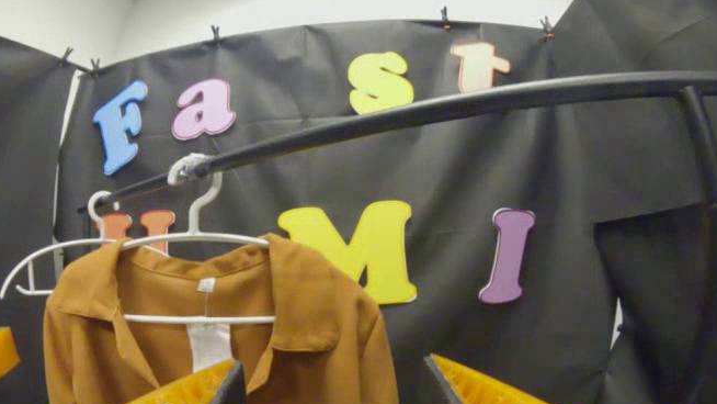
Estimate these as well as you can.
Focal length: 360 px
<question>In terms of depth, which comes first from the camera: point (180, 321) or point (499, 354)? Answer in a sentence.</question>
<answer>Between point (180, 321) and point (499, 354), the lens is nearest to point (180, 321).</answer>
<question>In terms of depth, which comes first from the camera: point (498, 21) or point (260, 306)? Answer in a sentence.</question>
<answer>Between point (498, 21) and point (260, 306), the lens is nearest to point (260, 306).</answer>
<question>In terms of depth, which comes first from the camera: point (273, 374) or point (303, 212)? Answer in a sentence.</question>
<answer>Between point (273, 374) and point (303, 212), the lens is nearest to point (273, 374).</answer>
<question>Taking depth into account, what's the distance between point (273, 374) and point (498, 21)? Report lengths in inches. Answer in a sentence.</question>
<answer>The vector from point (273, 374) to point (498, 21) has a length of 62.7 inches.</answer>
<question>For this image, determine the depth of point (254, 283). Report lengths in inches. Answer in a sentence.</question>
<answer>The estimated depth of point (254, 283) from the camera is 13.2 inches.</answer>
